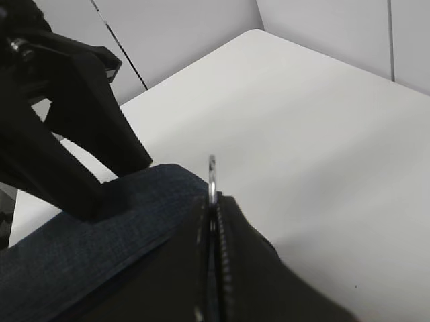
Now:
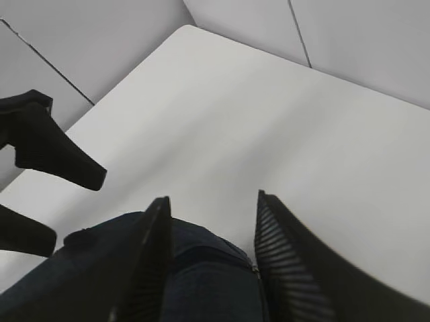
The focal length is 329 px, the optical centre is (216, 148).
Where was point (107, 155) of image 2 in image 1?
[153, 137]
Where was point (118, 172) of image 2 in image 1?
[163, 155]
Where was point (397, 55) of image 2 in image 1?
out of view
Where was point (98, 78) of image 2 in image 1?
[159, 65]
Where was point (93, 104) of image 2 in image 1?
[146, 88]
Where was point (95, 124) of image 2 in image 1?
[147, 107]
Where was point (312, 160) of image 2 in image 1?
[390, 174]
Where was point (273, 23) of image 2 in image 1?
[360, 29]
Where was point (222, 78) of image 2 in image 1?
[288, 81]
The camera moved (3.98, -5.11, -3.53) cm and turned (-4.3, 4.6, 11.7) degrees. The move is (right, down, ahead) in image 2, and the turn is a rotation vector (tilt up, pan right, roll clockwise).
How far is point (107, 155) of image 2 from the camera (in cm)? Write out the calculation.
In image 1: (153, 137)
Lens distortion: small
Without the rotation = (153, 137) rotated by (4.3, -4.6, -11.7) degrees = (121, 128)
Disparity in y = 128 − 155 = -27 px
Pixels from centre = 128 − 148 = -20 px
Depth = (focal length × move down − pixels from centre × move ahead) / disparity = (329 × (-5.11) − (-20) × (-3.53)) / (-27) = (-1681.19 − 70.6) / (-27) = -1751.79 / (-27) = 64.9 cm
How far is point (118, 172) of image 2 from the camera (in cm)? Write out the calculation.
In image 1: (163, 155)
Lens distortion: small
Without the rotation = (163, 155) rotated by (4.3, -4.6, -11.7) degrees = (136, 144)
Disparity in y = 144 − 172 = -28 px
Pixels from centre = 144 − 148 = -4 px
Depth = (focal length × move down − pixels from centre × move ahead) / disparity = (329 × (-5.11) − (-4) × (-3.53)) / (-28) = (-1681.19 − 14.12) / (-28) = -1695.31 / (-28) = 60.5 cm
